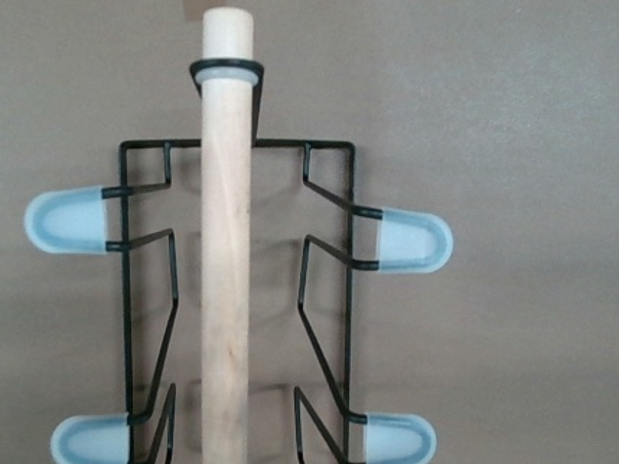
**Report the depth value at the rack at (348, 332). (in m)**
~0.328 m.

**how far the spot at pixel (5, 453) from the rack at (348, 332)
(in m)**
~0.219 m.

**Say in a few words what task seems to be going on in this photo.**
Possibly handling a rod on a wire rack

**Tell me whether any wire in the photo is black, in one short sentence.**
Yes, there is black wire in the photo.

**Looking at this photo, what's the depth of the spot at pixel (5, 453) in m?**
~0.310 m.

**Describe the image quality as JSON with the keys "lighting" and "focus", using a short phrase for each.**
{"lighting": "dim and fairly even", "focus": "slightly soft"}

**How much distance separates the camera from the spot at pixel (277, 26) in m?**
~0.318 m.

